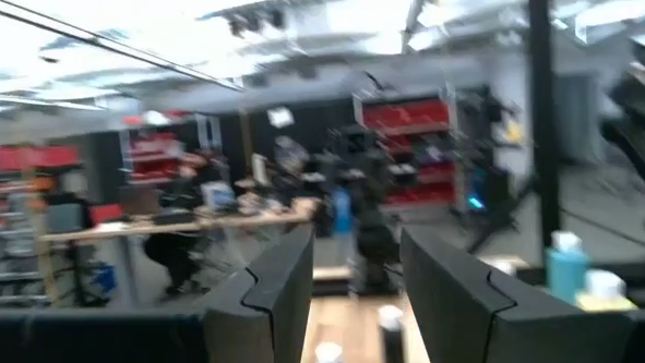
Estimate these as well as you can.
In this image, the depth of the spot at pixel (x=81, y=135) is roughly 4.81m.
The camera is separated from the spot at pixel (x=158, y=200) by 2.56m.
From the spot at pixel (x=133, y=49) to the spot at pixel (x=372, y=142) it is 4.20m.
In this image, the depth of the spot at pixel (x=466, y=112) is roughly 4.36m.
